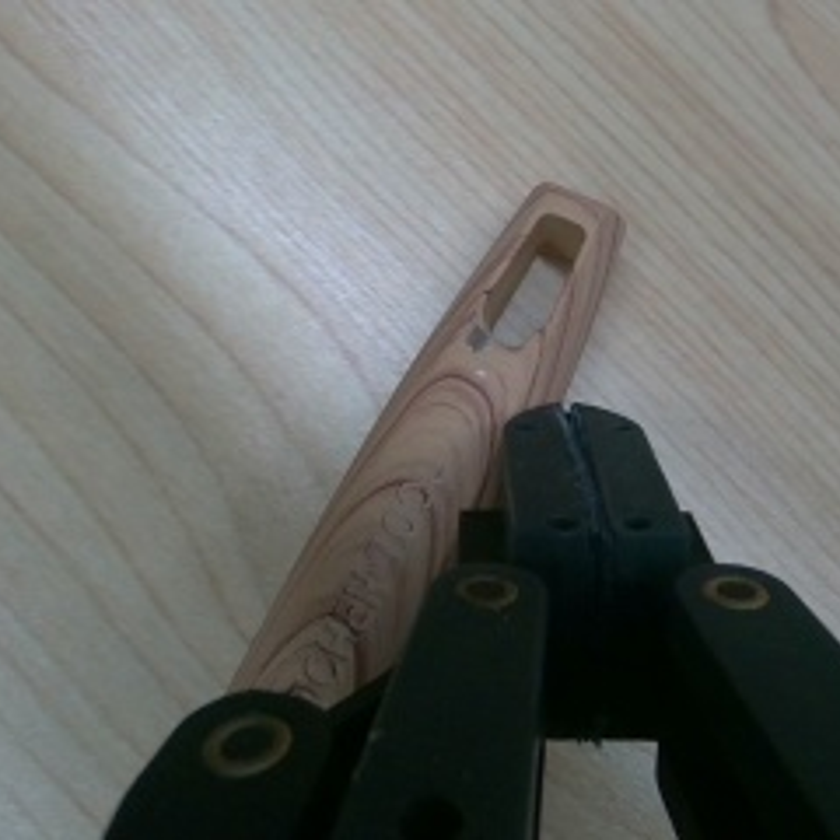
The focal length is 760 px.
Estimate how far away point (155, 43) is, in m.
0.126
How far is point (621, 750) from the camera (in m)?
0.107
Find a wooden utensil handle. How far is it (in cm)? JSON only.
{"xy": [383, 544], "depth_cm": 8.6}
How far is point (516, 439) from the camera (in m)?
0.091
